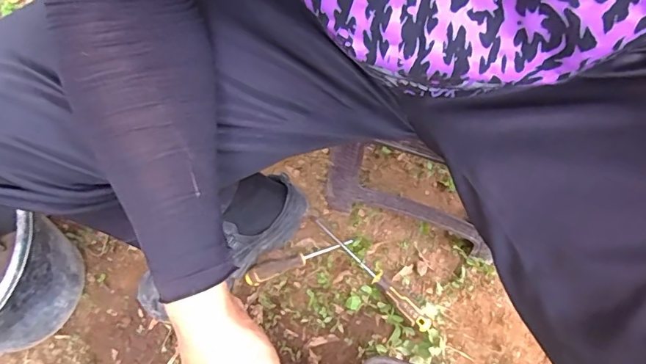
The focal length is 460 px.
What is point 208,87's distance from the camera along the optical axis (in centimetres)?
34.8

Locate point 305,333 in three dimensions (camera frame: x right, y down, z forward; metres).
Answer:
(-0.028, 0.232, 0.704)

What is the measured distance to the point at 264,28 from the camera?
1.317 ft

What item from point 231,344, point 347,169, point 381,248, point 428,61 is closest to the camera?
point 428,61

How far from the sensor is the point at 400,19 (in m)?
0.267

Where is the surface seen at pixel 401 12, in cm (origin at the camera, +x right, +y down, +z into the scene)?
(4.5, -9.8, 26.4)

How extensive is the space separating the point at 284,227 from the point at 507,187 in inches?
17.52

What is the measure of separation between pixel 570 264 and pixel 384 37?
20.4 centimetres

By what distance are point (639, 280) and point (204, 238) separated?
282mm

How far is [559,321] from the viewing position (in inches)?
13.13

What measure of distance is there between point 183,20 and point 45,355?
0.615 meters

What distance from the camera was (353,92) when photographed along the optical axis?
0.419 m

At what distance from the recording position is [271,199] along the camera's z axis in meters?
0.697

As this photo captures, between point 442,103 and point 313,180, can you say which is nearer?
point 442,103

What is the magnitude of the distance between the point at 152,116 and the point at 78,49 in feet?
0.194

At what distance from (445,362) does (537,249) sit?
15.64 inches

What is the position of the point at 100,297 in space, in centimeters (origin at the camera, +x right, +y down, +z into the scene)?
(-35.6, 18.6, 73.7)

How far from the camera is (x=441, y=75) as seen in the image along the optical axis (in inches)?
11.47

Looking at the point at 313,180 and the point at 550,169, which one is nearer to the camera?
the point at 550,169

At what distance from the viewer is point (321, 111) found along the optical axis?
0.426 meters

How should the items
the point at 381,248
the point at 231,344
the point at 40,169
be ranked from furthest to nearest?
the point at 381,248 → the point at 40,169 → the point at 231,344

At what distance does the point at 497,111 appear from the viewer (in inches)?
14.32
